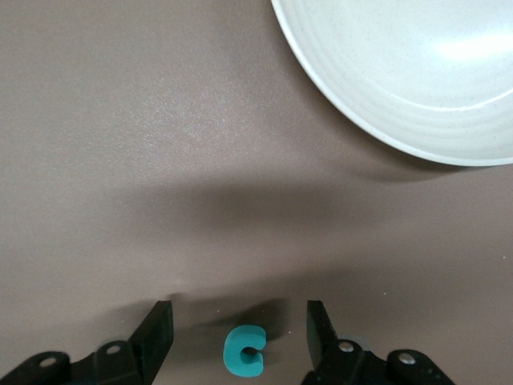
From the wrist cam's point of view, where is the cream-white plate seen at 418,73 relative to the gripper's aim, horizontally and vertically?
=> Right 9.1 cm, then up 12.5 cm.
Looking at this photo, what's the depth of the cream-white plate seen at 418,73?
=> 15.7 cm.
